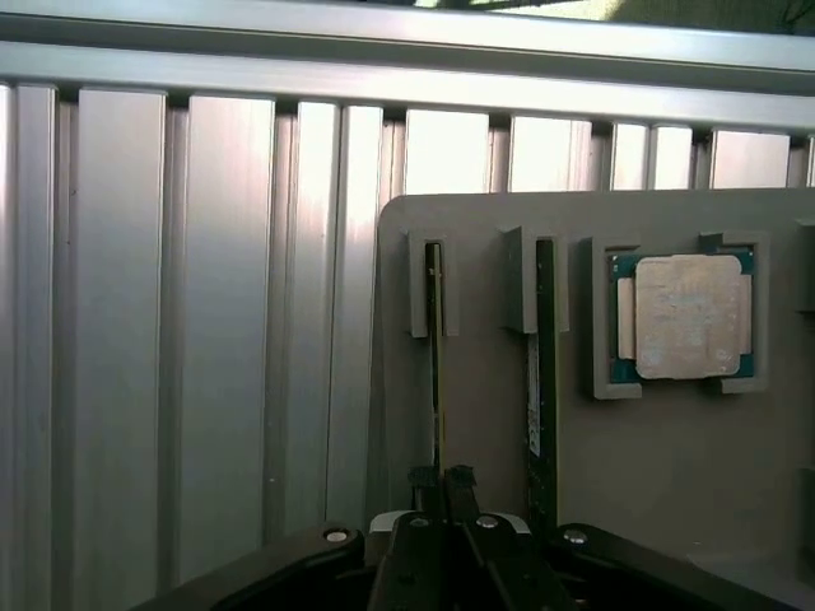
Prompt: How wide must the gripper open to fit around the processor? (Unit: cm) Digits only.
Response: 5.0

Prompt: Need depth of the processor from the camera. (Unit: cm) Digits only.
Response: 17.5

Prompt: In terms of distance to the camera, which is greater: the ram or the grey fixture?
Response: grey fixture

